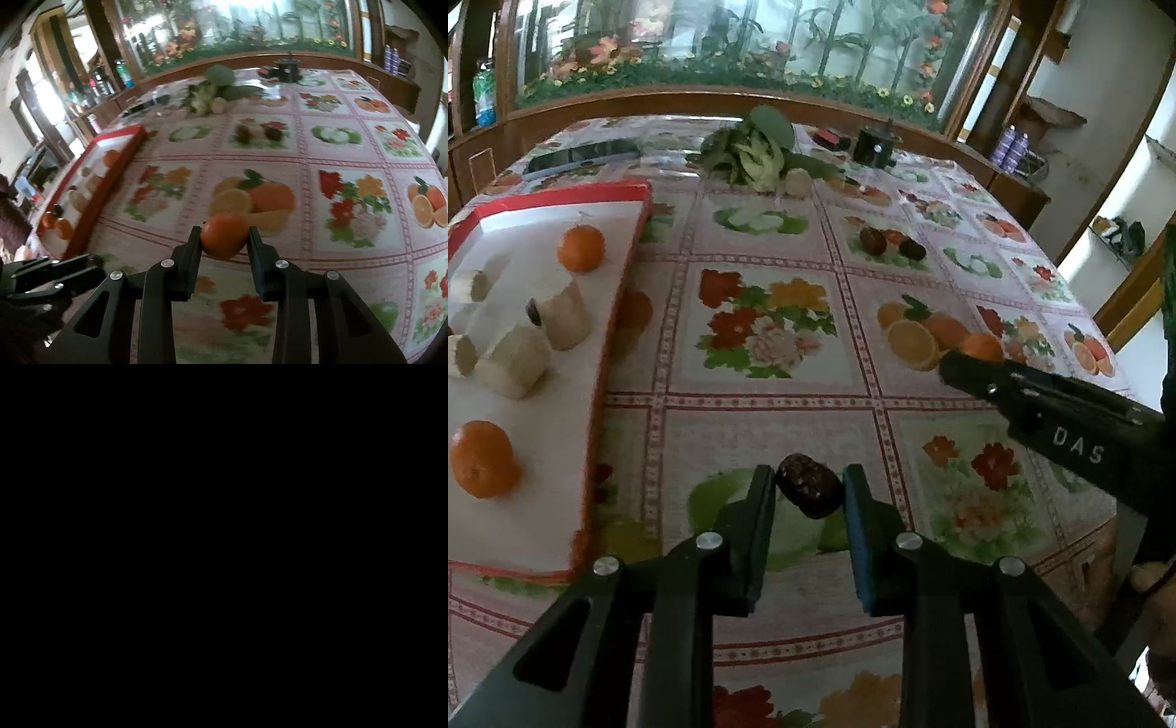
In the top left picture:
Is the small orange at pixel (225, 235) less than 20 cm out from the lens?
yes

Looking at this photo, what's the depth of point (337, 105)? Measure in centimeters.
Depth: 25.4 cm.

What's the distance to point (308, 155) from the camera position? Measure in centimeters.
Maybe 19.3 cm.

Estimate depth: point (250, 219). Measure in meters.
It's 0.159 m away.

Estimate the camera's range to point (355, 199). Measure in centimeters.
It's about 14.0 cm away.

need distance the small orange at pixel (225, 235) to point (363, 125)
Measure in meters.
They're about 0.287 m apart.

